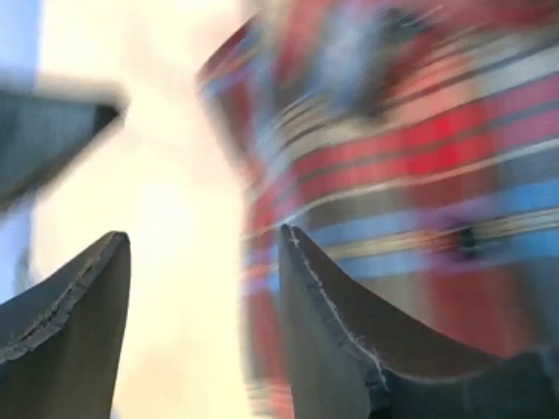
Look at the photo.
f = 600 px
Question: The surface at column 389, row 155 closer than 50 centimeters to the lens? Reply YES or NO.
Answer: YES

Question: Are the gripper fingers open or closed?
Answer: Open

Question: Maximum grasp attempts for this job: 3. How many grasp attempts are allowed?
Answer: 3 attempts

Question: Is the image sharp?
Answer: No, most of the scene is badly blurred, while the gripper fingers at the bottom are clearer.

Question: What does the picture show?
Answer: A blurry view past dark gripper fingers of a red and blue plaid cloth item on a pale surface.

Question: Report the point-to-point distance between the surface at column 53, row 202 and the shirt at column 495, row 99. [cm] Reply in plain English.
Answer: The straight-line distance between the surface at column 53, row 202 and the shirt at column 495, row 99 is 61.4 centimeters.

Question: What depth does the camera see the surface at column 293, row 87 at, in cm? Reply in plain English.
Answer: The camera sees the surface at column 293, row 87 at a depth of 24.6 centimeters.

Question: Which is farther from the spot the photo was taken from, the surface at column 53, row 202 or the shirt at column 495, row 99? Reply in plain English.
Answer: Out of the surface at column 53, row 202 and the shirt at column 495, row 99, the one further from the camera is the surface at column 53, row 202.

